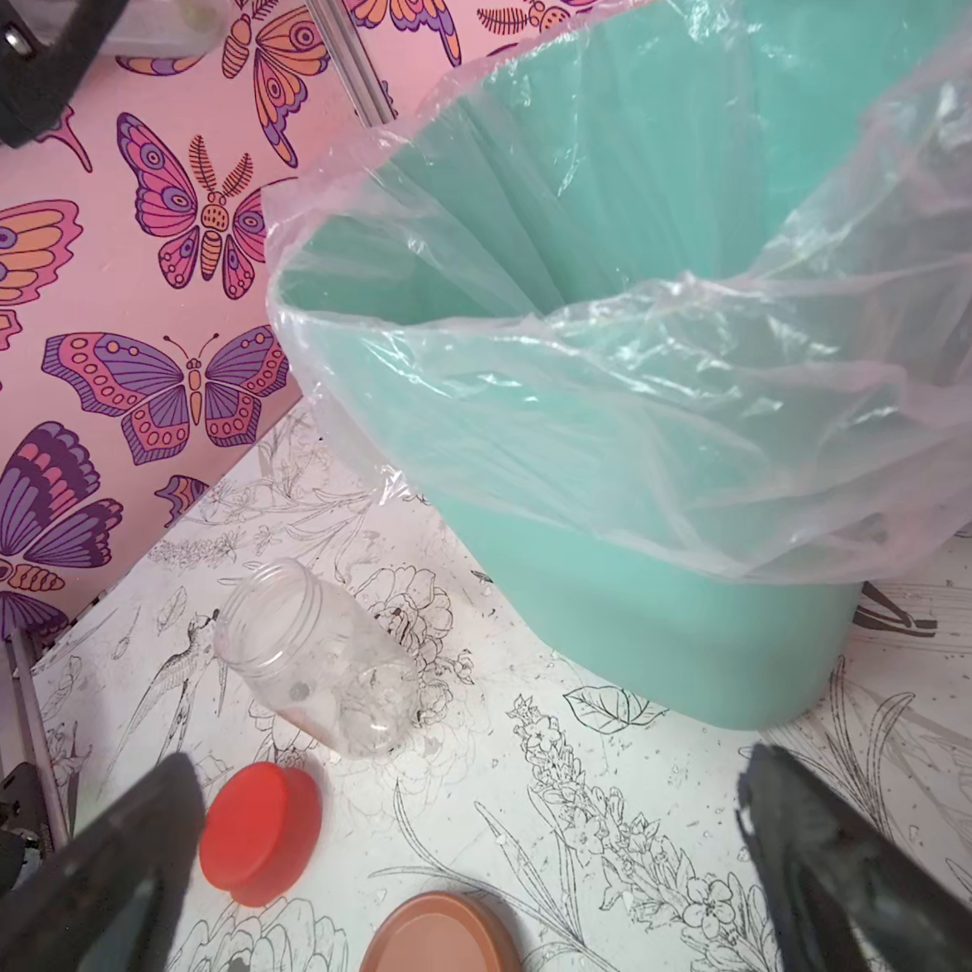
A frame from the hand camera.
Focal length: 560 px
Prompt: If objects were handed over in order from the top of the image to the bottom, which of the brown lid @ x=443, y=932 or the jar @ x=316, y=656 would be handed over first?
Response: the jar

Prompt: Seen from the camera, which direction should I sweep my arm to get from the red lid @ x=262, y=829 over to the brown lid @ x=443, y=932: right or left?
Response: right

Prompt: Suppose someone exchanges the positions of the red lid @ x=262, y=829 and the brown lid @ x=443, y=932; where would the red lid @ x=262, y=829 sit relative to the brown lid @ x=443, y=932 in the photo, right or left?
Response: right

